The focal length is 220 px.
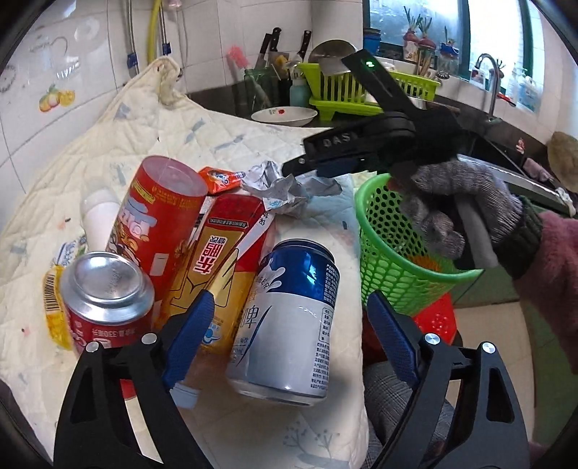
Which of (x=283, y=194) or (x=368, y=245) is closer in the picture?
(x=283, y=194)

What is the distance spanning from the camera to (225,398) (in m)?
0.13

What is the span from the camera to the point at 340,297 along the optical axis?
0.20 metres

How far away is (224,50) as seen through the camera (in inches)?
20.82

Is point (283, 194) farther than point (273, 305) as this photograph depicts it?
Yes

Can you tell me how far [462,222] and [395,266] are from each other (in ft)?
0.53

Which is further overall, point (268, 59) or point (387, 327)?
point (268, 59)

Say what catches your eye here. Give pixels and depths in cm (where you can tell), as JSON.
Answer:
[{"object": "blue-and-white beer can", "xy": [289, 318], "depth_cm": 12.0}, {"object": "red-and-yellow carton", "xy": [216, 266], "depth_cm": 14.6}, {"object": "quilted cloth", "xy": [223, 129], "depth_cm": 46.7}, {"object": "green mesh basket", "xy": [404, 252]}]

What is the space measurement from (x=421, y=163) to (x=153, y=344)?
198 millimetres

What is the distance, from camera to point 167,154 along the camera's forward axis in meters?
0.41

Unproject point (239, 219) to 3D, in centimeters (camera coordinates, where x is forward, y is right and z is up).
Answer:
(17.8, -4.2, 1.1)

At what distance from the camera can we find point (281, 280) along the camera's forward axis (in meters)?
0.14

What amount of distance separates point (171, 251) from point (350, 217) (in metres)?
0.21

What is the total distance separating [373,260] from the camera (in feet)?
1.10

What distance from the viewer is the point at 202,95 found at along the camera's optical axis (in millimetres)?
623

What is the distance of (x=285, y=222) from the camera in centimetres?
26.8

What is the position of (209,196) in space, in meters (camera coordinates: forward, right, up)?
(0.284, -0.109, 0.050)

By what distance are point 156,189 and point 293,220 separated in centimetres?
17.5
